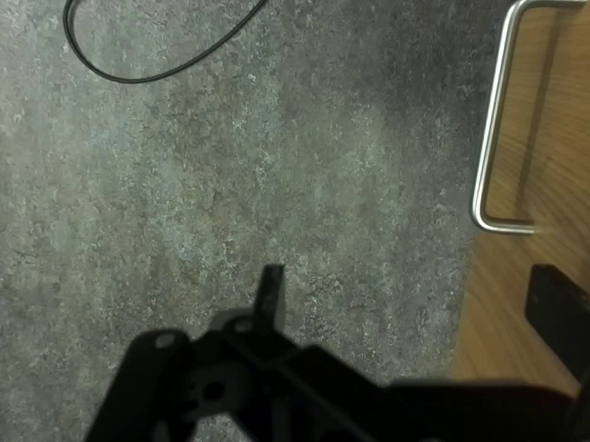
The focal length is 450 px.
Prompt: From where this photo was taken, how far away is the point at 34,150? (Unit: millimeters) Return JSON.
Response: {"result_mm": 1073}

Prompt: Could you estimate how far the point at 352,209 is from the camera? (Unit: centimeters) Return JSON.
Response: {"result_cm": 102.3}

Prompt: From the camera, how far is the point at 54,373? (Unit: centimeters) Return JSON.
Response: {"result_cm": 132.8}

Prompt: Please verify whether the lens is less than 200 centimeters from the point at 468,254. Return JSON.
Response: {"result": true}

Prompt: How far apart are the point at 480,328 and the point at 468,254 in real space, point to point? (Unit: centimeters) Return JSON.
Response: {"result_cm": 81.7}

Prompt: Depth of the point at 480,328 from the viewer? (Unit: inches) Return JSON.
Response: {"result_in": 10.4}

